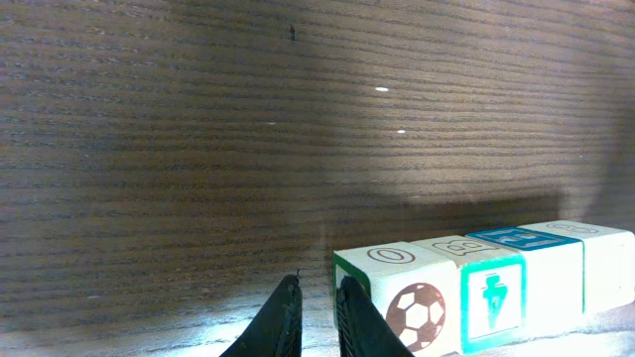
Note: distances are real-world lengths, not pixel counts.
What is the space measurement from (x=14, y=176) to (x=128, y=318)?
0.051 m

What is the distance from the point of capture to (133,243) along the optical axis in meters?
0.096

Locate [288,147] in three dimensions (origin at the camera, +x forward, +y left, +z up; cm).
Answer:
(11.1, 1.1, 1.1)

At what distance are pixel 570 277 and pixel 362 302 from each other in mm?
93

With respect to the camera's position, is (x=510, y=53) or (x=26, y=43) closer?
(x=26, y=43)

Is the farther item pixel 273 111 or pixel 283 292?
pixel 273 111

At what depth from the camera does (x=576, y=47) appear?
15.8 cm

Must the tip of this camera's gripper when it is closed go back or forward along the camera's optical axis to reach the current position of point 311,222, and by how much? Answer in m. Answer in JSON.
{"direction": "forward", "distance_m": 0.020}

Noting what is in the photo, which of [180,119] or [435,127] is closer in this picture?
[180,119]

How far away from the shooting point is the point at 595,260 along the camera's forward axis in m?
0.122

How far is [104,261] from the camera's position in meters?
0.094

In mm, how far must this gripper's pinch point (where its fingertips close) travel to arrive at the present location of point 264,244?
26

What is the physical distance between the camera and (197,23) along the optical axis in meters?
0.100

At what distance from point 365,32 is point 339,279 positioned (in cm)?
9.0

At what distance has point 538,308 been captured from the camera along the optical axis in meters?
0.113

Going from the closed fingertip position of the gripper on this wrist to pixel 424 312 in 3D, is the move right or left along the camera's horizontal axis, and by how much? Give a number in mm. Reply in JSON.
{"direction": "right", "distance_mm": 32}

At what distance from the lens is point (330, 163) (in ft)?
0.383

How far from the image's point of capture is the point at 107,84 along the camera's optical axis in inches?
3.64

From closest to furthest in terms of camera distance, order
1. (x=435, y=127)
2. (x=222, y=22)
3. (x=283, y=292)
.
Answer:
(x=283, y=292)
(x=222, y=22)
(x=435, y=127)

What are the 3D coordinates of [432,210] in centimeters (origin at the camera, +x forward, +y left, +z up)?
(13.2, -4.6, -1.3)

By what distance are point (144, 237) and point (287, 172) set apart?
0.160 feet

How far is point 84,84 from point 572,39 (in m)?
0.207

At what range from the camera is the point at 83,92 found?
9.1cm

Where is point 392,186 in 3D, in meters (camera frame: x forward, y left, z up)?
(0.126, -0.028, -0.003)

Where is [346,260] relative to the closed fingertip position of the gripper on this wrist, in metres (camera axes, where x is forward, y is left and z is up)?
(0.011, -0.010, 0.007)

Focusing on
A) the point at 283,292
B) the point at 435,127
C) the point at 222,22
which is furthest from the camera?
the point at 435,127
